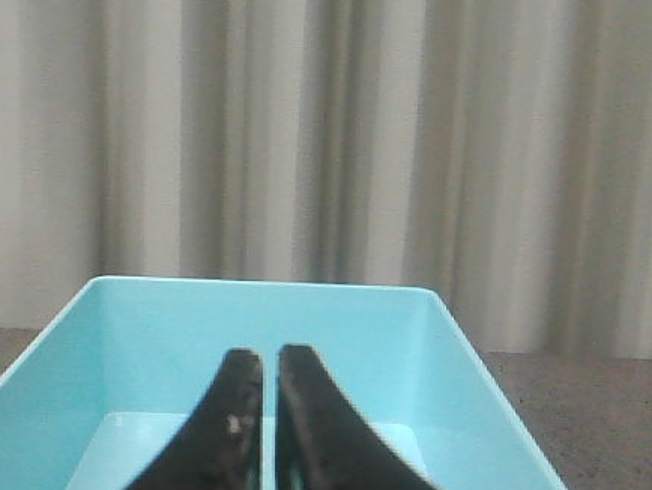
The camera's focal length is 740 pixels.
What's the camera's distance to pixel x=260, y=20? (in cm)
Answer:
Approximately 65.5 cm.
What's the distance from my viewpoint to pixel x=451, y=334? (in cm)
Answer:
That's 44.5 cm.
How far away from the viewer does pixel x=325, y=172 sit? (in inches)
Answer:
Around 27.3 in.
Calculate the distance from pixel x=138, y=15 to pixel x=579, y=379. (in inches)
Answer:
About 19.6 in.
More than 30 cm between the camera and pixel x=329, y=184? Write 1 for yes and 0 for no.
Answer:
1
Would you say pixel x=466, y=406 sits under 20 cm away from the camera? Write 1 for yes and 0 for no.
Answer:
0
